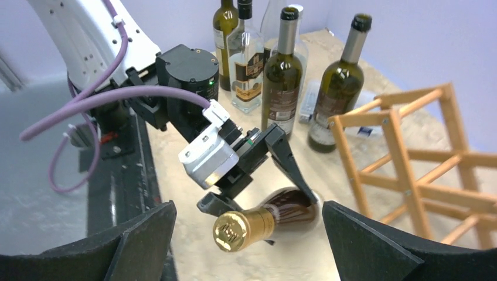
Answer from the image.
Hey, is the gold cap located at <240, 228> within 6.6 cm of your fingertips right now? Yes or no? yes
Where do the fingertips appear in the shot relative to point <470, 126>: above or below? below
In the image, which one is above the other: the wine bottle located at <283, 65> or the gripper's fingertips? the wine bottle located at <283, 65>
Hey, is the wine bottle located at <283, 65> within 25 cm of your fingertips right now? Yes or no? no
